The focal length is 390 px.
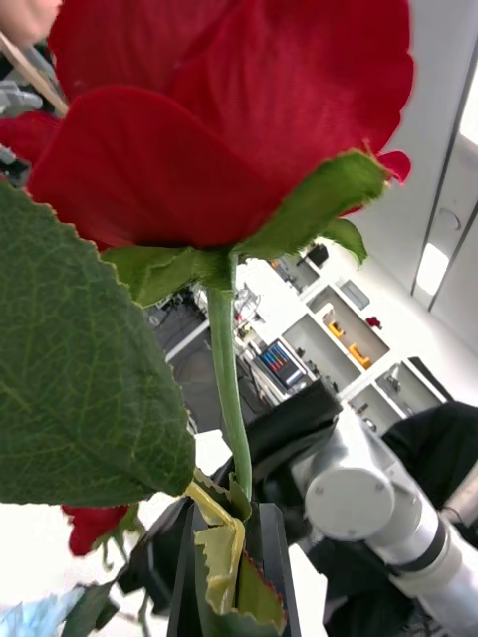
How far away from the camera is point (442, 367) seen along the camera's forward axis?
5267 mm

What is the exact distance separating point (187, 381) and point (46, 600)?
3345mm

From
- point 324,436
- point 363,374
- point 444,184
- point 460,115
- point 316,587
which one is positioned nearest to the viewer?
point 324,436

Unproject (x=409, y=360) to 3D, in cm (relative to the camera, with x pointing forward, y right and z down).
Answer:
(525.0, 233.0, 56.9)

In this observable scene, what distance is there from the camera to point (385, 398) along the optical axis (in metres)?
5.136

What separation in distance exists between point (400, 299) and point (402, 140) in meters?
2.745

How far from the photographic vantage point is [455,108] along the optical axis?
2.733 meters

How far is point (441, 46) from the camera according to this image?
2.467 m

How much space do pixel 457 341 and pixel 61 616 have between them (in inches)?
231.64

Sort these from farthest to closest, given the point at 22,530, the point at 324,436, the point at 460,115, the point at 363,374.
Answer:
the point at 363,374
the point at 460,115
the point at 22,530
the point at 324,436

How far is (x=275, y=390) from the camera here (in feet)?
9.843

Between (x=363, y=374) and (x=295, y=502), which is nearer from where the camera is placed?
(x=295, y=502)

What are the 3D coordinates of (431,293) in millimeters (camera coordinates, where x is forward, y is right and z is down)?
(5120, 2564, -338)

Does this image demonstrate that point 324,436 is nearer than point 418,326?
Yes

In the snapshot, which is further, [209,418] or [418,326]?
[418,326]

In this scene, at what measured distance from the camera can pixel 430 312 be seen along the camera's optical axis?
5.551 metres

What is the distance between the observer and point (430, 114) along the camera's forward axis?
117.12 inches

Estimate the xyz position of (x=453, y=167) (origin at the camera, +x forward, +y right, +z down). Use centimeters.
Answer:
(316.7, 177.3, -124.0)

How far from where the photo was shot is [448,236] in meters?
3.912

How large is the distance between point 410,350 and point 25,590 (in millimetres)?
5667

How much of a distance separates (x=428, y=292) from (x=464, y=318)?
554mm

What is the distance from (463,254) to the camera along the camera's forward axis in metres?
3.895

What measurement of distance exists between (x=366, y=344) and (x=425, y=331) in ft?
2.816
